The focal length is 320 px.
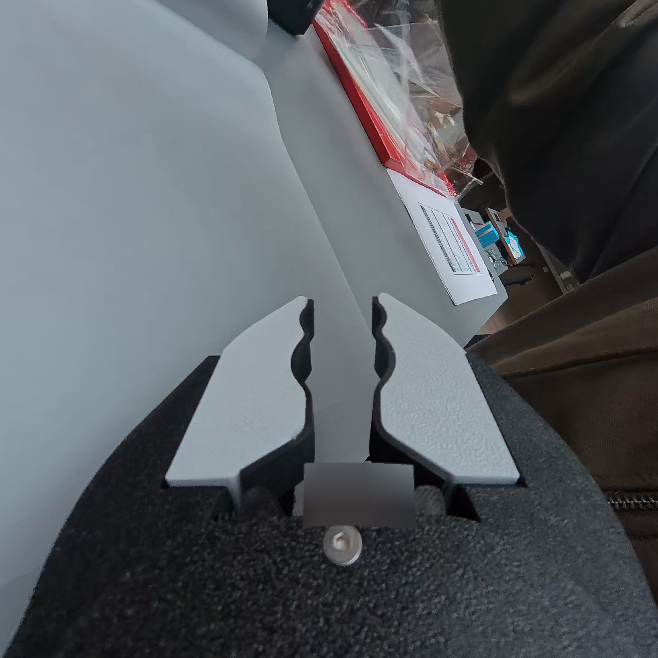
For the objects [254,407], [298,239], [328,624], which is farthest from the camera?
[298,239]

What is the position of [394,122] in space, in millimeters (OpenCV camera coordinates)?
(104, -322, 489)

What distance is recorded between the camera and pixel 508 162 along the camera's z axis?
0.285 m

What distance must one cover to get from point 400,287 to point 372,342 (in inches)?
4.00

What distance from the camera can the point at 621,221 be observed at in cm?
24.1

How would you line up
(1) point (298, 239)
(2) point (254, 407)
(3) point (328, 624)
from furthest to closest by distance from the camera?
1. (1) point (298, 239)
2. (2) point (254, 407)
3. (3) point (328, 624)

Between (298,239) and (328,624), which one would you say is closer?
(328,624)

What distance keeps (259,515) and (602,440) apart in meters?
0.202

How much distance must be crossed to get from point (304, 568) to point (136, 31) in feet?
0.966

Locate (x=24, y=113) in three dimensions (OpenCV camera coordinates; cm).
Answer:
(-12.4, -8.9, 13.8)

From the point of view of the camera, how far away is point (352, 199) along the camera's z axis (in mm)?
332

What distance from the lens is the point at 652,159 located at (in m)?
0.214

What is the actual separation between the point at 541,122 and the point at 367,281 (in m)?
0.188

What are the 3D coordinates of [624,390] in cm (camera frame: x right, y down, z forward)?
(17.0, 3.5, 17.8)

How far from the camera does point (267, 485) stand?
7.0 cm

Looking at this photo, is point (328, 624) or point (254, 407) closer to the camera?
point (328, 624)

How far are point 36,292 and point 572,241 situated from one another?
1.209 feet

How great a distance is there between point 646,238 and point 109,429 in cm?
35.6

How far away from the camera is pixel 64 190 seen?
13.8cm

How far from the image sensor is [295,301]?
0.121m

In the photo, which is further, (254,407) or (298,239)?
(298,239)

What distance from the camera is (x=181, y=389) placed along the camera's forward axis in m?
0.085

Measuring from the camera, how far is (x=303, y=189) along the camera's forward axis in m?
0.272
